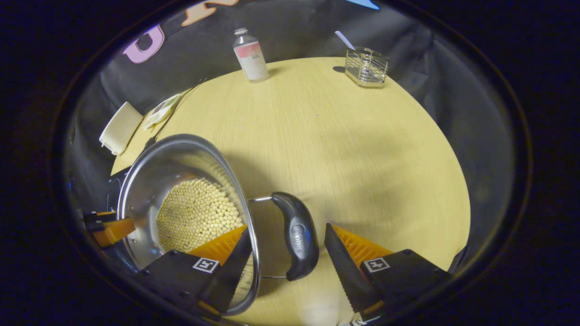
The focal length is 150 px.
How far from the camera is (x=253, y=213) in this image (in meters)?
0.17

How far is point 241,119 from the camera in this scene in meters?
0.26

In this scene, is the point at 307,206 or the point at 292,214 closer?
the point at 292,214

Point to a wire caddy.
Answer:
[366, 67]

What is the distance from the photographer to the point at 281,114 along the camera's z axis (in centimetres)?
24.8

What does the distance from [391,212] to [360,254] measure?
0.10 meters

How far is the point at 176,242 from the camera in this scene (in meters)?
0.15

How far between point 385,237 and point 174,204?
1.028ft

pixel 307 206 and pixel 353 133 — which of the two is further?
pixel 353 133

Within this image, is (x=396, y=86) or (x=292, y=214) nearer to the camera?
(x=292, y=214)

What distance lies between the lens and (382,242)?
12.5cm

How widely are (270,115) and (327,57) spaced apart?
1.289 feet

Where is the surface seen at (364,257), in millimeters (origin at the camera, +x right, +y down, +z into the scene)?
(52, 74, 74)

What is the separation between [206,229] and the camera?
0.526ft

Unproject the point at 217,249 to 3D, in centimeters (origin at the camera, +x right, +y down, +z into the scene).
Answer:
(-5.7, 7.6, 8.7)

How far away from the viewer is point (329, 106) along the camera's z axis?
0.801 feet

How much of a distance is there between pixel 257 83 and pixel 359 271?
1.392 feet

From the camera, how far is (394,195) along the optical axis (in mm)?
151
